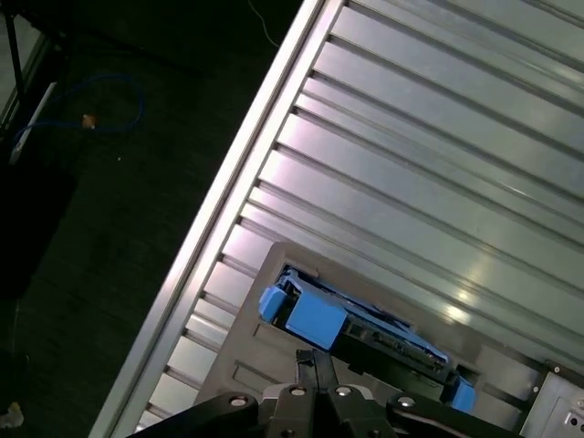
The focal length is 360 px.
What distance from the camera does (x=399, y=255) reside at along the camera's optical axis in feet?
1.134

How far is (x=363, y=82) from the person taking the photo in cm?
35.2

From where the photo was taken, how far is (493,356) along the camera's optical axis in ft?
1.115

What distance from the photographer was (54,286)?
3.830 ft

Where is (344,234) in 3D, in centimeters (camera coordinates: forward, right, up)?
(34.7, 5.0, -1.1)

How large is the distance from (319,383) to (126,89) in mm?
1299

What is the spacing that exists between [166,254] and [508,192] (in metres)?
1.033

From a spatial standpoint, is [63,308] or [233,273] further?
[63,308]

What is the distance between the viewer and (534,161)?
34.6 centimetres

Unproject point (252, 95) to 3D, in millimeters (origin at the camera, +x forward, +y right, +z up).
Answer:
(1175, -131, 418)

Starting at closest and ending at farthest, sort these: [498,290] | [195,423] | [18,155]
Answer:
[195,423] → [498,290] → [18,155]

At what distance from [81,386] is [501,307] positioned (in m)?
1.288

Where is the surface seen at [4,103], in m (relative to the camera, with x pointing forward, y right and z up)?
(1.076, -0.869, 0.361)

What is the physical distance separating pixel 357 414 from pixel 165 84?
1.279 meters

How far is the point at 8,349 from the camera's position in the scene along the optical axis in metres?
1.162

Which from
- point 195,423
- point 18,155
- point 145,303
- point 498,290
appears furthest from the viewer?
point 145,303

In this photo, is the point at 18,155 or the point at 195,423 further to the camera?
the point at 18,155

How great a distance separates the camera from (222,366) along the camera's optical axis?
334 millimetres

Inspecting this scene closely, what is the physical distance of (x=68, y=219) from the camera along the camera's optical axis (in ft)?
3.855

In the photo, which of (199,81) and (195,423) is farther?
(199,81)

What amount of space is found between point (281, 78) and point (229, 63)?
936mm

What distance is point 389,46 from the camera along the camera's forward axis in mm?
352

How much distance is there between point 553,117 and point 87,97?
1301 millimetres
